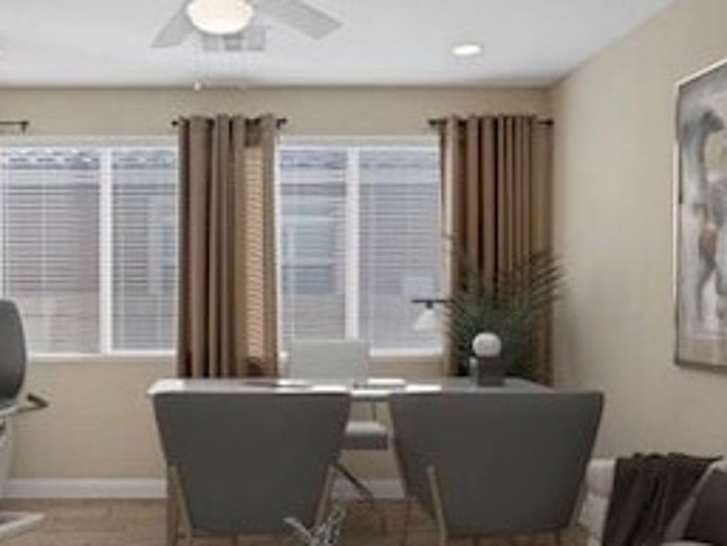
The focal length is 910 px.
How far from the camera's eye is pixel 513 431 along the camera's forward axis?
3.73 metres

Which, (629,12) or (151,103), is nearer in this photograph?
(629,12)

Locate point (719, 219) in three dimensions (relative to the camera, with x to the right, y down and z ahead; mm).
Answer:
(1424, -203, 3961)

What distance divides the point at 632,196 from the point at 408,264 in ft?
5.48

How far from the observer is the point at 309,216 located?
6.07 metres

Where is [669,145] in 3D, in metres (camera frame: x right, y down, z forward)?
(1.38, -0.57, 4.48)

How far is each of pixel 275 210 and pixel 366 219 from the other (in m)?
0.64

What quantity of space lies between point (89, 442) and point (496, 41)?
3.44 m

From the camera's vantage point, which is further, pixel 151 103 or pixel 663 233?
pixel 151 103

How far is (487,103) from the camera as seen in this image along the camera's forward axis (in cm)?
613

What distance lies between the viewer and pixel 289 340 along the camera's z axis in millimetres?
5824

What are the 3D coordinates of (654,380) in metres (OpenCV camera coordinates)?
(1.39, 0.54, 4.60)

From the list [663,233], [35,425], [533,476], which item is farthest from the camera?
[35,425]

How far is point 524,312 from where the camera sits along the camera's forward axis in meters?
5.68

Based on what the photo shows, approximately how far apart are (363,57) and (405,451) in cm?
241

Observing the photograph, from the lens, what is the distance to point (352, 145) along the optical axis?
610 centimetres

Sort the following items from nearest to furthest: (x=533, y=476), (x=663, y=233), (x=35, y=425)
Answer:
1. (x=533, y=476)
2. (x=663, y=233)
3. (x=35, y=425)

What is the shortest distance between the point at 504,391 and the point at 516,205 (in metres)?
2.47

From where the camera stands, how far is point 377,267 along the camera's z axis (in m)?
6.13

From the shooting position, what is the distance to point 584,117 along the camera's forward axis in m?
5.59

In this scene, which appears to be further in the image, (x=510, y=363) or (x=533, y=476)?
(x=510, y=363)

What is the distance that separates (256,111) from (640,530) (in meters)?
3.80

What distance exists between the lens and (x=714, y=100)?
4.03 metres
